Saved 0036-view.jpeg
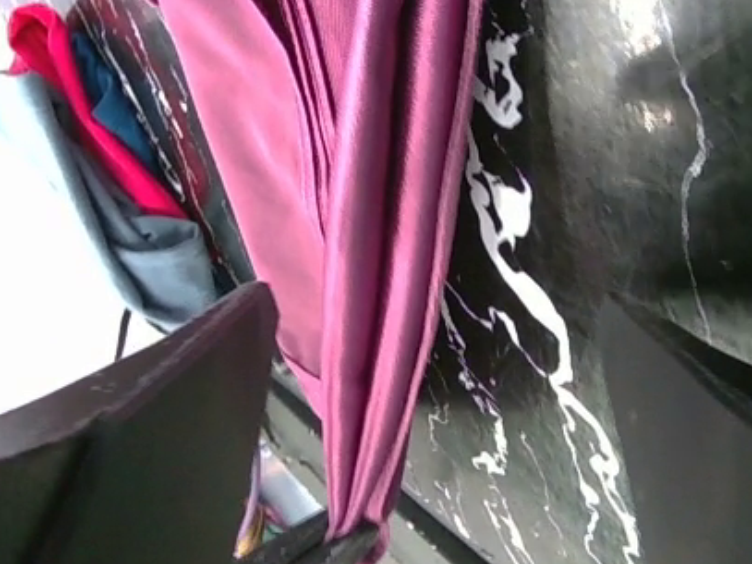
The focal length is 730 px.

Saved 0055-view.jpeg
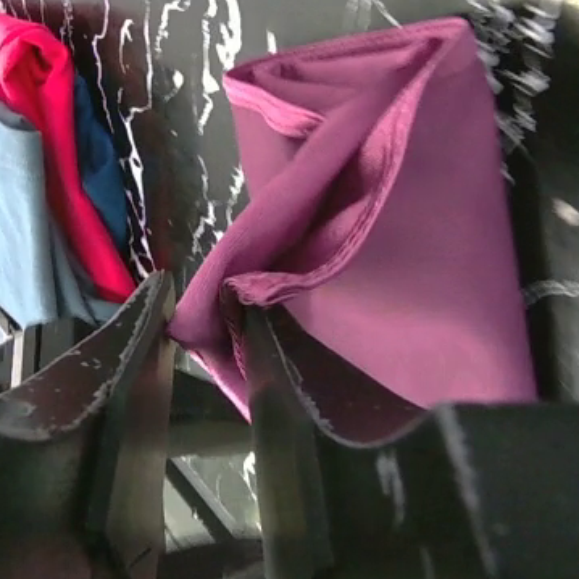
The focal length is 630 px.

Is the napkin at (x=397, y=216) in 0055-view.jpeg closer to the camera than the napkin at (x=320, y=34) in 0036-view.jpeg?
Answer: yes
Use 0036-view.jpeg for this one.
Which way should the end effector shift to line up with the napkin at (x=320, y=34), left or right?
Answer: left
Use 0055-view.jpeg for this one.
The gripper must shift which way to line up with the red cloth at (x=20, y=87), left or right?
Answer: left
